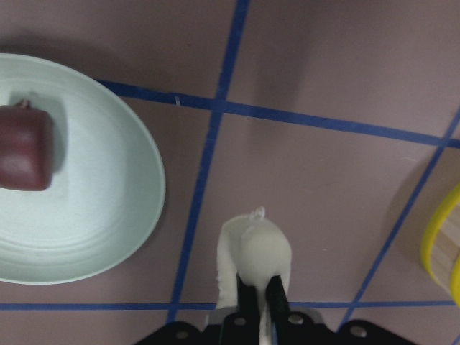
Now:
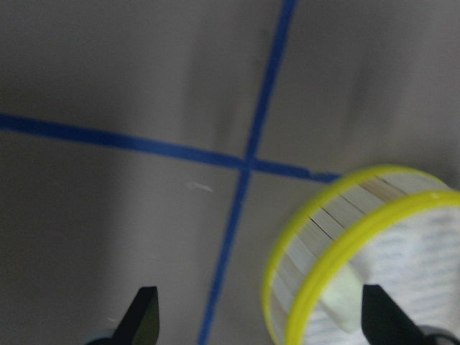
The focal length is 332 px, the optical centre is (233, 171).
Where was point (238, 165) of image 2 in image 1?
[438, 143]
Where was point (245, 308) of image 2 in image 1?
[411, 244]
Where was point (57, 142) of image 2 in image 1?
[330, 129]
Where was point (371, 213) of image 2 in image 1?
out of view
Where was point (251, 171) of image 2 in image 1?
[445, 147]
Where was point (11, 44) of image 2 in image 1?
[323, 65]
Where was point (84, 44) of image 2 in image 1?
[366, 62]
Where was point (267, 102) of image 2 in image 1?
out of view
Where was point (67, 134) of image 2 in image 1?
[338, 124]
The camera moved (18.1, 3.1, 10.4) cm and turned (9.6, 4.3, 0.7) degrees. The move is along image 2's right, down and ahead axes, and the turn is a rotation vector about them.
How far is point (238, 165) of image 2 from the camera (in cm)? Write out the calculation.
Match in image 1: (438, 143)
Lens distortion: small
Corrected for the turn = (438, 143) rotated by (-9.6, -4.3, -0.7) degrees = (405, 197)
Disparity in x = 405 − 238 = 167 px
Pixels from centre = 405 − 233 = 172 px
Depth = (focal length × move right − pixels from centre × move ahead) / disparity = (332 × 18.1 − 172 × 10.4) / 167 = (6009.2 − 1788.8) / 167 = 4220.4 / 167 = 25.3 cm
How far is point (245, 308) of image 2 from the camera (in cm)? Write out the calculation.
Match in image 1: (411, 244)
Lens distortion: small
Corrected for the turn = (411, 244) rotated by (-9.6, -4.3, -0.7) degrees = (389, 299)
Disparity in x = 389 − 245 = 144 px
Pixels from centre = 389 − 233 = 156 px
Depth = (focal length × move right − pixels from centre × move ahead) / disparity = (332 × 18.1 − 156 × 10.4) / 144 = (6009.2 − 1622.4) / 144 = 4386.8 / 144 = 30.5 cm
